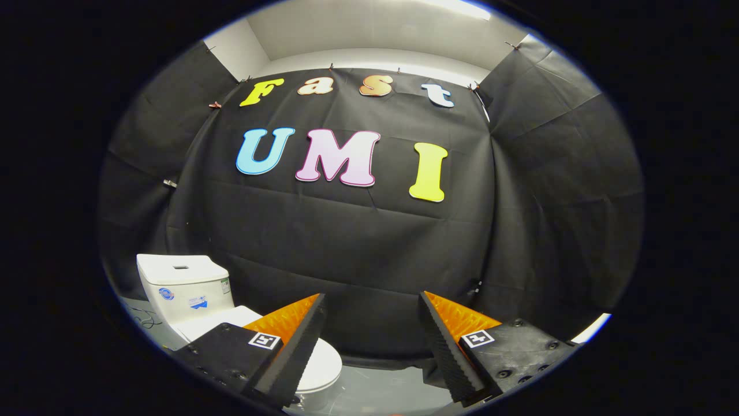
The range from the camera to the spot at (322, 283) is 28.0 in.
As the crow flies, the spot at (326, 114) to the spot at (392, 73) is 23.0 in.
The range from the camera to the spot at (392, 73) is 35.4 in.
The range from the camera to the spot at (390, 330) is 26.4 in.
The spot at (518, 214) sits 23.0 in from the camera.
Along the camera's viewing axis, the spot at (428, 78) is 34.6 in out.
